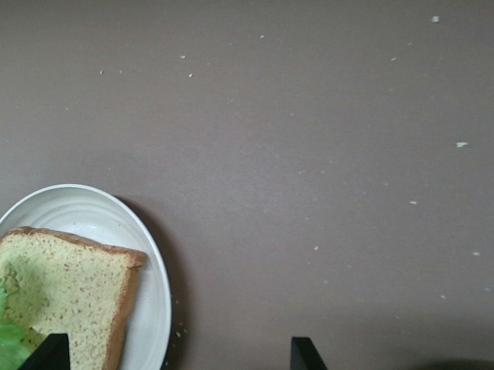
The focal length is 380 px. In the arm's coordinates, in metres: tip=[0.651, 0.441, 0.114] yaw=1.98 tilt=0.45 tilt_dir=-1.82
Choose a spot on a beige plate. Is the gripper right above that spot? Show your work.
Beige plate: pixel (89, 210)
Going straight down, the gripper lands at: (251, 312)
Error right in the image ≈ -0.134 m
Error up in the image ≈ 0.081 m
Image right, in the arm's axes = (cos(yaw), sin(yaw)) = (cos(1.98), sin(1.98)) = (-0.398, 0.917)
Image up, in the arm's axes = (-sin(yaw), cos(yaw)) = (-0.917, -0.398)
Move = error right * image right + error up * image up = -0.134 * (-0.398, 0.917) + 0.081 * (-0.917, -0.398) = (-0.021, -0.155) m
New position = tip + move = (0.651, 0.441) + (-0.021, -0.155) = (0.630, 0.286) m
Distance to move = sqrt((-0.021)^2 + (-0.155)^2) = 0.156 m
Lined up (within 0.02 m)? 0.156 >= 0.02, so no
